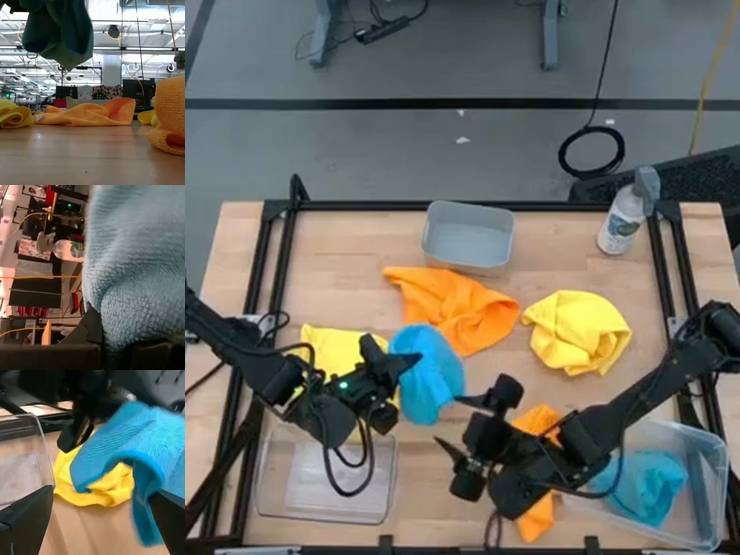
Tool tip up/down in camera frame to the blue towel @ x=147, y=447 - up
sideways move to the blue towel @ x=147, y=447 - right 0.028 metres
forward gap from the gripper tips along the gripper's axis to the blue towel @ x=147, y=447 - 0.008 metres
